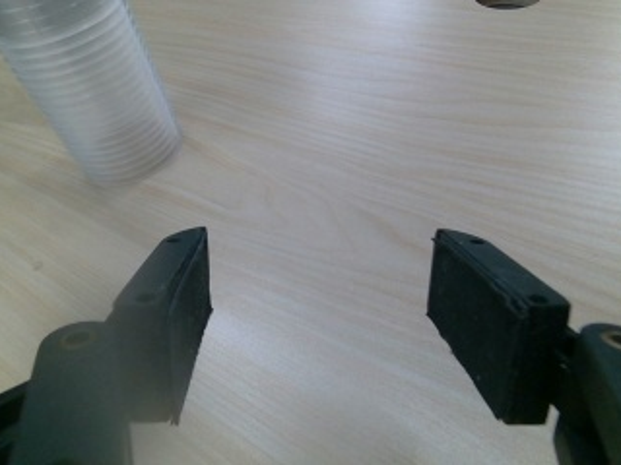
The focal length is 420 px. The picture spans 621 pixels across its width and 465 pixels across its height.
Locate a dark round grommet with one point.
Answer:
[509, 2]

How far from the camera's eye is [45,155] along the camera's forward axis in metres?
0.284

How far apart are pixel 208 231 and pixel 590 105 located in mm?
226

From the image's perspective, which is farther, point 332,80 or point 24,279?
point 332,80

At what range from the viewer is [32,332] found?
0.194 m

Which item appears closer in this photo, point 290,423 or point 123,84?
point 290,423

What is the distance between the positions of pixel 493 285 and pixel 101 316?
18.0cm

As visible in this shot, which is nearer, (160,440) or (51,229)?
(160,440)

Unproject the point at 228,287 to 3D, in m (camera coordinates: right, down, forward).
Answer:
(-0.039, 0.026, 0.198)

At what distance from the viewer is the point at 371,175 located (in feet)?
0.767

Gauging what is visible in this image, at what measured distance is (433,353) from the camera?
168mm

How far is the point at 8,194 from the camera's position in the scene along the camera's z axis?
0.263m

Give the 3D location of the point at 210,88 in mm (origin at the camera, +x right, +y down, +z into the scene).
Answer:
(-75, -108, 311)

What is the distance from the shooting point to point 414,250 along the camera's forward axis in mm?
200

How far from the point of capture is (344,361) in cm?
17.0

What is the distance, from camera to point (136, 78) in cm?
22.4

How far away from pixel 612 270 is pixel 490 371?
13.7 centimetres

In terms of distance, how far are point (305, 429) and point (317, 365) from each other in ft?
0.081
